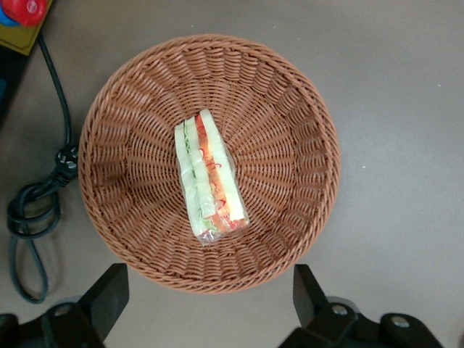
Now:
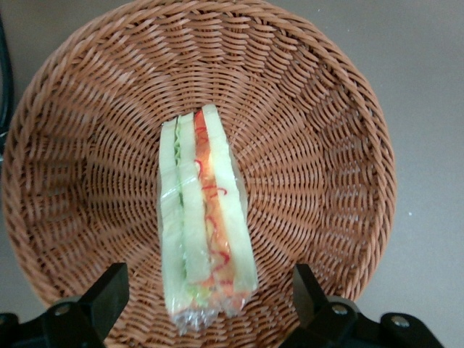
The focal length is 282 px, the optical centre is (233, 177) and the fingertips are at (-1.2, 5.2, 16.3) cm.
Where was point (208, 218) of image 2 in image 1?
[211, 182]
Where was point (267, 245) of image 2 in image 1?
[258, 202]
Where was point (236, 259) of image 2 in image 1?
[230, 202]
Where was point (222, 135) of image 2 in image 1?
[215, 129]
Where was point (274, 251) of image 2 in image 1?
[264, 206]
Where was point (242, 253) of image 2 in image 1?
[233, 198]
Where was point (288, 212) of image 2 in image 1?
[270, 177]
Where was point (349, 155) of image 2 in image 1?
[306, 130]
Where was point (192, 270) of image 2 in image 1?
[205, 211]
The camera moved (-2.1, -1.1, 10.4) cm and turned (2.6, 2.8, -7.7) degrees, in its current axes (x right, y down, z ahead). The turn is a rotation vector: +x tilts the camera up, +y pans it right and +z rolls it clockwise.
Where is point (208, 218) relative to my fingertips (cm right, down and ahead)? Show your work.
In image 1: (211, 182)
Lens distortion: small
With the camera's turn undone = (211, 182) rotated by (-2.6, -2.8, 7.7) degrees = (196, 191)
Parallax in y = 191 - 218 = -27 px
Pixels from centre = 191 - 177 = 14 px
Depth = (focal length · move down - pixels from centre · move ahead) / parallax = (282 · (-1.1) - 14 · 10.4) / (-27) = (-310.2 - 145.6) / (-27) = -455.8 / (-27) = 16.9 cm
Right of the camera = (x - centre x) · depth / focal length = (208 - 233) · 16.9 / 282 = -1.5 cm
Down from the camera = (y - centre y) · depth / focal length = (218 - 177) · 16.9 / 282 = 2.5 cm
Offset = (right, down, depth) - fingertips = (-1.5, 2.5, 16.9) - (-1.2, 5.2, 16.3) = (-0.3, -2.7, 0.6) cm
Is that point where the fingertips would close? no
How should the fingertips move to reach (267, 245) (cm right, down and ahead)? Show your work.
In image 1: (258, 202)
Lens distortion: small
With the camera's turn undone = (258, 202) rotated by (-2.6, -2.8, 7.7) degrees = (240, 217)
Parallax in y = 217 - 245 = -28 px
Pixels from centre = 217 - 177 = 40 px
Depth = (focal length · move down - pixels from centre · move ahead) / parallax = (282 · (-1.1) - 40 · 10.4) / (-28) = (-310.2 - 416) / (-28) = -726.2 / (-28) = 25.9 cm
Right of the camera = (x - centre x) · depth / focal length = (267 - 233) · 25.9 / 282 = 3.1 cm
Down from the camera = (y - centre y) · depth / focal length = (245 - 177) · 25.9 / 282 = 6.2 cm
Offset = (right, down, depth) - fingertips = (3.1, 6.2, 25.9) - (-1.2, 5.2, 16.3) = (4.3, 1.0, 9.6) cm
Is that point where the fingertips would close? no
